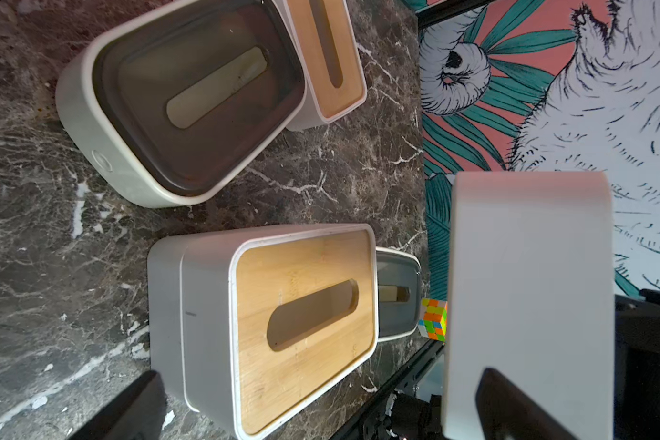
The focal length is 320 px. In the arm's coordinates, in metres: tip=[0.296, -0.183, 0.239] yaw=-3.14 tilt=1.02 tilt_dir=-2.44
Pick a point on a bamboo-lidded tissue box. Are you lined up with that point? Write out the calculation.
Bamboo-lidded tissue box: pixel (266, 317)
Spot straight below the gripper: (80, 302)
Error right in the picture ≈ 0.075 m
Error up in the picture ≈ -0.007 m
Picture right, in the arm's axes = (cos(yaw), sin(yaw)) = (cos(-3.14), sin(-3.14)) = (-1.000, -0.002)
Picture up, in the arm's axes = (-sin(yaw), cos(yaw)) = (0.002, -1.000)
Move = error right × picture right + error up × picture up = 0.075 × (-1.000, -0.002) + (-0.007) × (0.002, -1.000) = (-0.075, 0.007) m
Target = tip + move = (0.296, -0.183) + (-0.075, 0.007) = (0.221, -0.176) m
Distance to move = √((-0.075)² + 0.007²) = 0.075 m
Lined up (within 0.02 m)? 0.075 ≥ 0.02, so no
